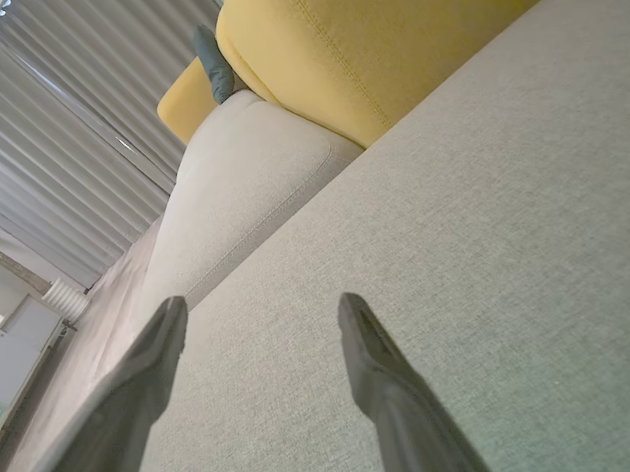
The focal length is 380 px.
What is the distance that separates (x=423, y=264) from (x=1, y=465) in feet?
9.103

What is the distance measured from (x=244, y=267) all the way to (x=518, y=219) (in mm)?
286

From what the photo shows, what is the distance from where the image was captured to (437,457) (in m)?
0.062

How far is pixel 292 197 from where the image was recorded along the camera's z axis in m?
0.618

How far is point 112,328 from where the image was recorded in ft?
6.958

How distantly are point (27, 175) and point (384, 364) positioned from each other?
430.2cm

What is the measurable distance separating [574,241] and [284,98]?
3.645 feet

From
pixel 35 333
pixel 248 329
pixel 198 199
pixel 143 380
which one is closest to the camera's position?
pixel 143 380

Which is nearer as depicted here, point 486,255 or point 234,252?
point 486,255

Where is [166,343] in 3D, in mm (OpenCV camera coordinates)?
(-35, 25, 83)

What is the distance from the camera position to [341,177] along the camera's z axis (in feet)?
1.417

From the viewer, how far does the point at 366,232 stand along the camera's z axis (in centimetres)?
29.6

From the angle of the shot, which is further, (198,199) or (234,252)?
(198,199)

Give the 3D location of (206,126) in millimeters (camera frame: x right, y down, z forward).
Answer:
(-618, -625, 2149)

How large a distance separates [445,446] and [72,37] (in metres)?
4.047

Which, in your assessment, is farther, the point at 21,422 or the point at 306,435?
the point at 21,422

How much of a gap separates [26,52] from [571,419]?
4.184 m

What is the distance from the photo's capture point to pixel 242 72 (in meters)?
1.787

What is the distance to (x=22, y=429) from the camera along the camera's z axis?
199.9 centimetres

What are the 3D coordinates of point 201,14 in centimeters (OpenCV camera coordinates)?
(-96.4, -188.7, 327.5)

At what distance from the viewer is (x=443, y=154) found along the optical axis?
30.7 centimetres

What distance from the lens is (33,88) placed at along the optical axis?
311.0 cm

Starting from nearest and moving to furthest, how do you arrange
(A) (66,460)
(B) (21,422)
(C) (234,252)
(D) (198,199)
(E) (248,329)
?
(A) (66,460) → (E) (248,329) → (C) (234,252) → (D) (198,199) → (B) (21,422)
